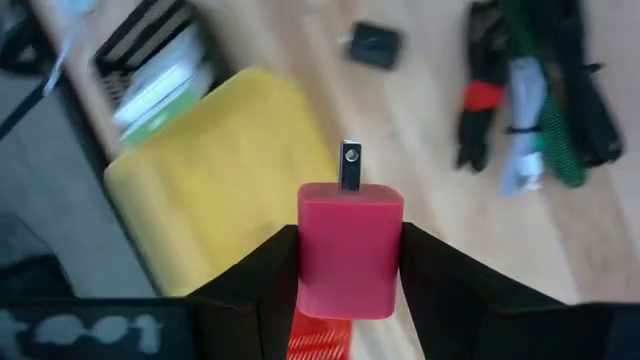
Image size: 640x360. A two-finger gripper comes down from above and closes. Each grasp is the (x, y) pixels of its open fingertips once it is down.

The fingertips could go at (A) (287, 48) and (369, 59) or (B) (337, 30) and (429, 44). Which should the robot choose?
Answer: B

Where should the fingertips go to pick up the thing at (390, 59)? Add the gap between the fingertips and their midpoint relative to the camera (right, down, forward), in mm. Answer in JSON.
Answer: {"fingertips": [[369, 78], [388, 16]], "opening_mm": 52, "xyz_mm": [49, -117, 280]}

